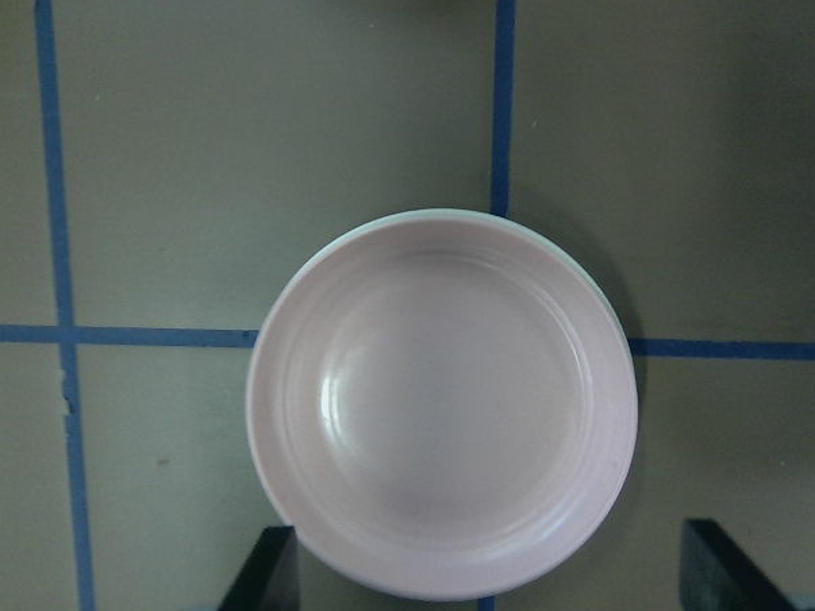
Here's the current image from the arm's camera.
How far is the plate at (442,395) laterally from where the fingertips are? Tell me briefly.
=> Should be 0.9 cm left.
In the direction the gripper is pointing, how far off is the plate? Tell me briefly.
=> 20.8 cm from the fingertips.
